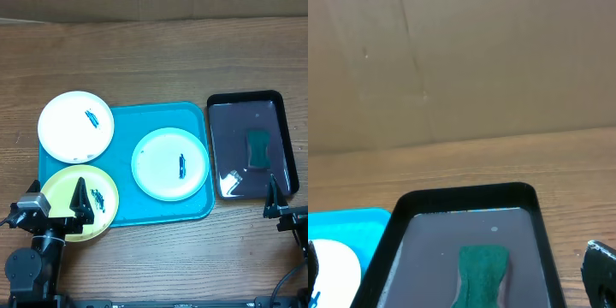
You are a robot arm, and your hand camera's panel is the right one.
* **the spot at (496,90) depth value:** 58.6 centimeters
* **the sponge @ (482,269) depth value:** 27.7 centimeters
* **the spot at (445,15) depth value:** 52.5 centimeters
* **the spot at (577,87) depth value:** 56.6 centimeters
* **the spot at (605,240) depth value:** 32.5 centimeters
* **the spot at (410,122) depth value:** 64.5 centimeters
